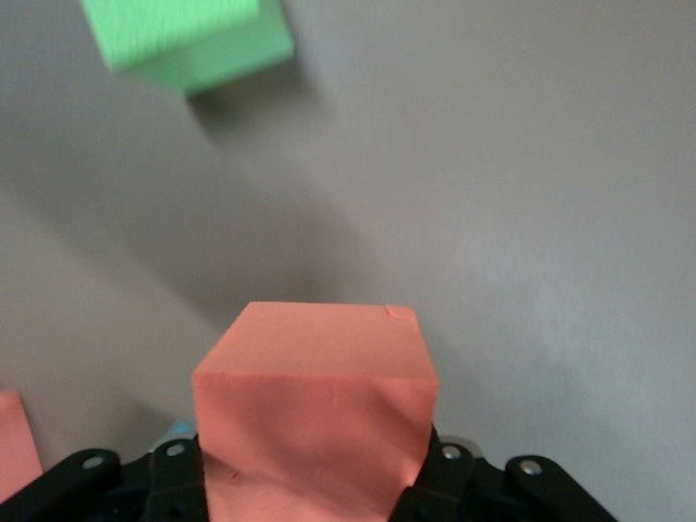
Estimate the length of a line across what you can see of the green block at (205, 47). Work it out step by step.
Real size ≈ 7.9 cm
Opposite edges: (99, 47), (293, 47)
Size in pixels = 293 − 99 = 194 px
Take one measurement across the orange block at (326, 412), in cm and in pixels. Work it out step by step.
Real size ≈ 6.0 cm
Opposite edges: (196, 412), (433, 412)
Size in pixels = 433 − 196 = 237 px
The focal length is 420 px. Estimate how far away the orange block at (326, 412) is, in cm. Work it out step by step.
Depth = focal length × real size ÷ size in pixels = 420 × 6.0 ÷ 237 = 10.6 cm
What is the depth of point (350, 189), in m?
0.214
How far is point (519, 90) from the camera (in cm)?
20.0
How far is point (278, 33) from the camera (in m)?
0.172
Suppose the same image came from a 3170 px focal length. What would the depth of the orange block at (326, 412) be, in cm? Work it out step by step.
Depth = focal length × real size ÷ size in pixels = 3170 × 6.0 ÷ 237 = 80.3 cm
